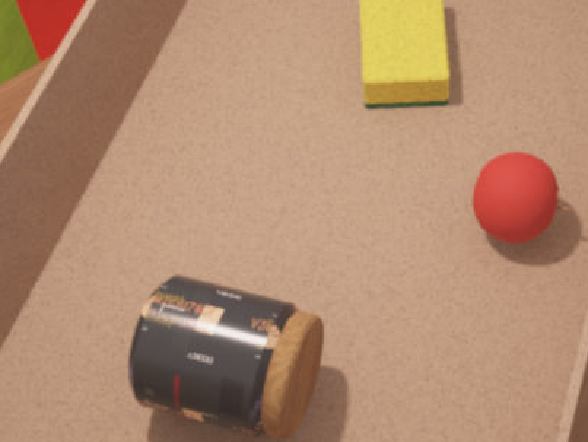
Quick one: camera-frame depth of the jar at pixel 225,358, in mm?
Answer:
713
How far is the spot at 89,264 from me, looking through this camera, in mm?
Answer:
864
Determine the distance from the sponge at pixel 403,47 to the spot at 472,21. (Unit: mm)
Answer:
90
